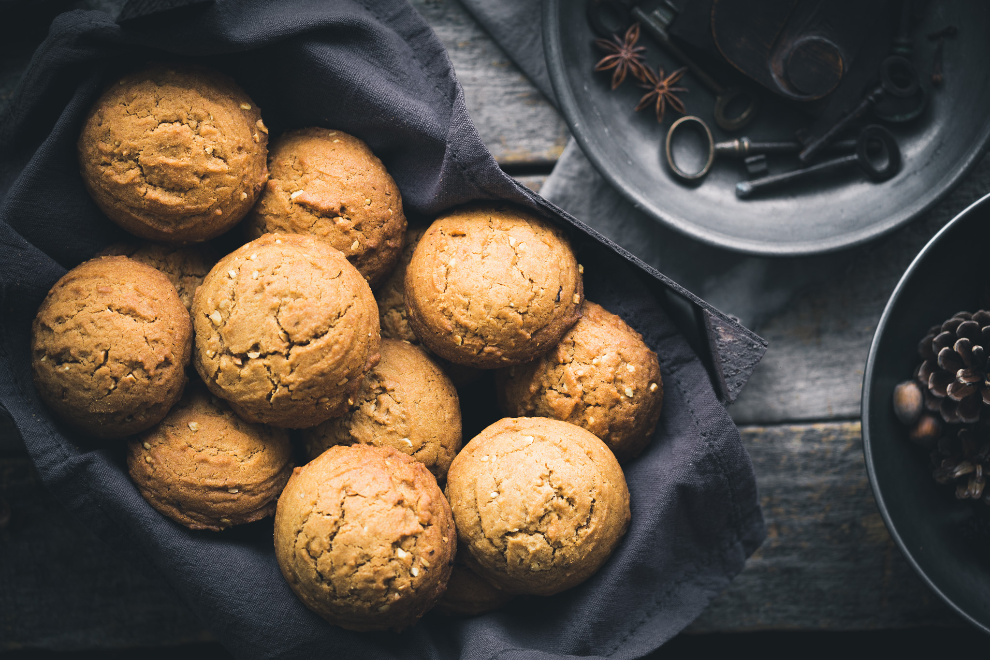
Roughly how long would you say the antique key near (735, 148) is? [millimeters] I'd guess 82 millimeters.
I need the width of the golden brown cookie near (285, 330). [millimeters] Something like 65 millimeters.
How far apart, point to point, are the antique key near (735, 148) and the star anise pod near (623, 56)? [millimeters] About 62 millimeters.
